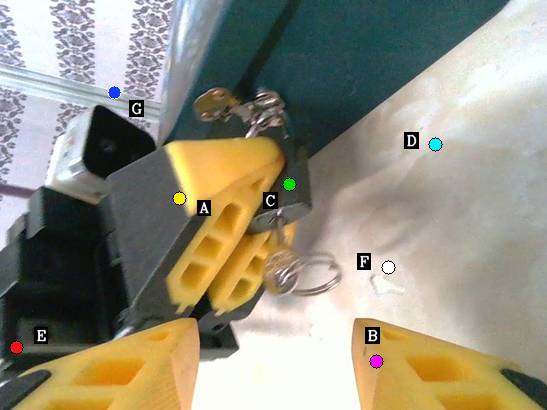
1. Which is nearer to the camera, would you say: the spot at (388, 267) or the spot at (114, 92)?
the spot at (388, 267)
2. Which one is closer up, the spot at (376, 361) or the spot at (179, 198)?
the spot at (376, 361)
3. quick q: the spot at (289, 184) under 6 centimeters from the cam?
no
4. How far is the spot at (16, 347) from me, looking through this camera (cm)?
around 9.6 centimeters
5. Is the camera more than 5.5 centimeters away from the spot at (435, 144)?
yes
